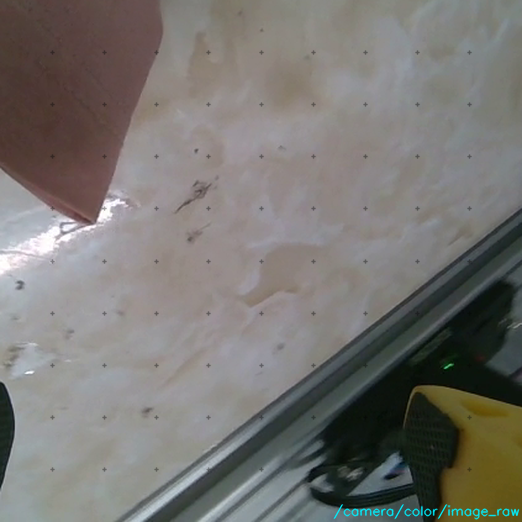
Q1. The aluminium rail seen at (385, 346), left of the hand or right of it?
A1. right

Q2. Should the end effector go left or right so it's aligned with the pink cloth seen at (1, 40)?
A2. left

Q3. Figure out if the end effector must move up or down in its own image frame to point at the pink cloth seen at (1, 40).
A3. up

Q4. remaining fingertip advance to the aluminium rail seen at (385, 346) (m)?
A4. 0.168 metres

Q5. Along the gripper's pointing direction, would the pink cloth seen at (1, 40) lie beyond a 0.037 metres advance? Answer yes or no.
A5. no

